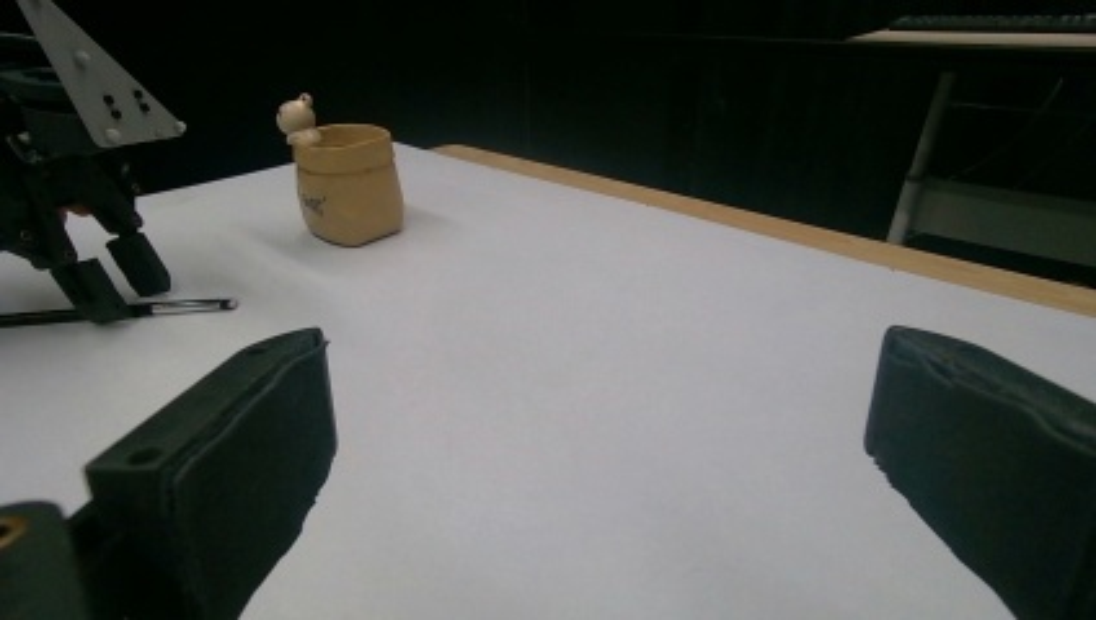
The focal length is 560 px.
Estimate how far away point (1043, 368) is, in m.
0.29
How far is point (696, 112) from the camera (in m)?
1.56
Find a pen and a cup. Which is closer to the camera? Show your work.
Pen: pixel (151, 308), depth ≈ 34.5 cm
Cup: pixel (347, 179), depth ≈ 40.7 cm
Comparison: 34.5 < 40.7
Closer to the camera: pen
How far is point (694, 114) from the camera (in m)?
1.57
